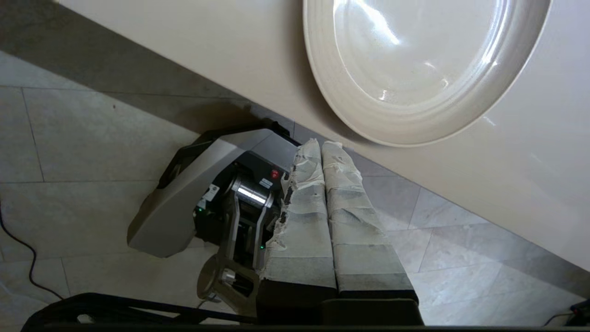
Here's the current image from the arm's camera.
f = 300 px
[request] How far does the camera sit from the plate at pixel 424,69 in centimeters? Roughly is fine.
[reply] About 26 centimetres
[request] what is distance between the point at 154,254 and the point at 502,263
Report lengths in centimeters. Roughly is fine.
[reply] About 222 centimetres
[request] What is the distance between the point at 558,143 and the plate at pixel 424,69, measured point to point in centimeters? Roughly is fine.
[reply] About 23 centimetres
[request] Report the depth difference of the point at 502,263 with respect to the point at 154,254. Report lengths in centimeters. Roughly is fine.
[reply] About 105 centimetres
[request] the camera and the point at 451,131 more than 51 centimetres apart? (Y/N)
[reply] N
[request] How much distance separates the camera from the point at 558,143 in centimeters? Roughly is fine.
[reply] About 35 centimetres
[request] What's the front-to-back distance from the point at 77,25 to the point at 428,290, relative to the camera in centimeters? Roughly is fine.
[reply] About 107 centimetres
